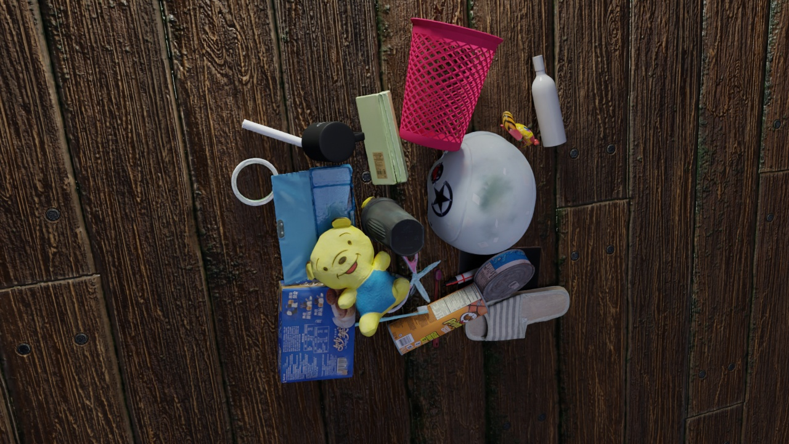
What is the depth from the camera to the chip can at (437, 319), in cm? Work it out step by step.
Opposite edges: (393, 341), (482, 296)
Physical size parallel to the image plane ≈ 22.1 cm
Apparent size = √((482 - 393)² + (341 - 296)²) = 100 px
Focal length ≈ 570 px
Depth = focal length · physical size / apparent size = 570 · 22.1 / 100 = 126.0 cm
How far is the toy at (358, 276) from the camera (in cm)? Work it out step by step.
Opposite edges: (319, 236), (392, 309)
Physical size parallel to the image plane ≈ 20.6 cm
Apparent size = √((392 - 319)² + (309 - 236)²) = 103 px
Depth = focal length · physical size / apparent size = 570 · 20.6 / 103 = 114.0 cm
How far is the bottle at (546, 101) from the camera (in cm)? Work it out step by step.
Opposite edges: (537, 55), (556, 146)
Physical size parallel to the image plane ≈ 20.4 cm
Apparent size = √((556 - 537)² + (146 - 55)²) = 93 px
Depth = focal length · physical size / apparent size = 570 · 20.4 / 93 = 125.0 cm
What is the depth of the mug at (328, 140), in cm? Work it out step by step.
Opposite edges: (301, 138), (364, 138)
Physical size parallel to the image plane ≈ 12.5 cm
Apparent size = 364 - 301 = 63 px
Depth = focal length · physical size / apparent size = 570 · 12.5 / 63 = 113.1 cm
